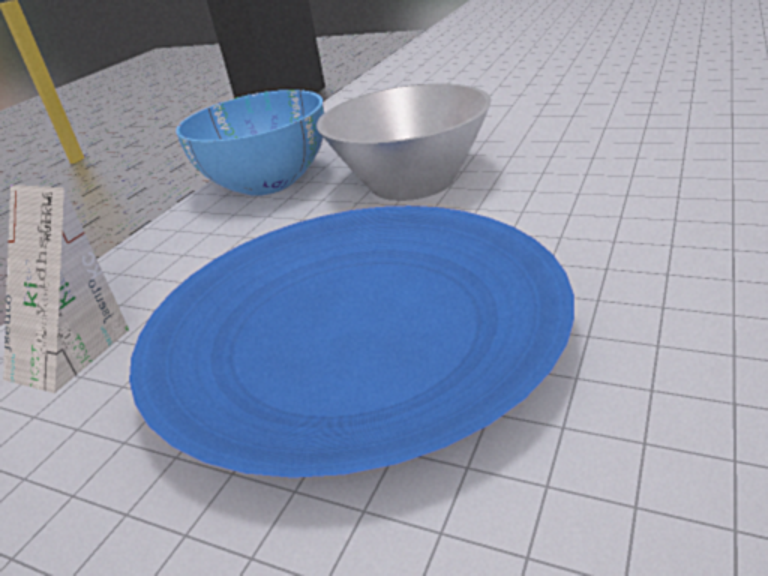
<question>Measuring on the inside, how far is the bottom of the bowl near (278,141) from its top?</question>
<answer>5.3 centimeters</answer>
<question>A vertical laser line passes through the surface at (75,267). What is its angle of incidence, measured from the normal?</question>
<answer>90 deg</answer>
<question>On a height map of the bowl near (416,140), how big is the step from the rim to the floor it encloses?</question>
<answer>4.7 centimeters</answer>
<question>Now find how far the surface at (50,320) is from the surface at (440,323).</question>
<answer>20.1 centimeters</answer>
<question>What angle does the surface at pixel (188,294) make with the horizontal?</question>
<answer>20 deg</answer>
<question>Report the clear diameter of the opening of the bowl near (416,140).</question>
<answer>11.8 centimeters</answer>
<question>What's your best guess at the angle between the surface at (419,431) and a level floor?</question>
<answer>20 deg</answer>
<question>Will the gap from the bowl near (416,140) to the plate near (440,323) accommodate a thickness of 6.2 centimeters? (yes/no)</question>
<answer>No</answer>
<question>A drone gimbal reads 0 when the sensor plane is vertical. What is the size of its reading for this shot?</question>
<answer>32 deg</answer>
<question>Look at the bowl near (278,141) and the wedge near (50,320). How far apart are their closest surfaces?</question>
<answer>13.9 centimeters</answer>
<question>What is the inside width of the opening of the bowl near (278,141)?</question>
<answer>11.1 centimeters</answer>
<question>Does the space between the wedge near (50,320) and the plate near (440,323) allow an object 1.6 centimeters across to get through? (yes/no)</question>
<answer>Yes</answer>
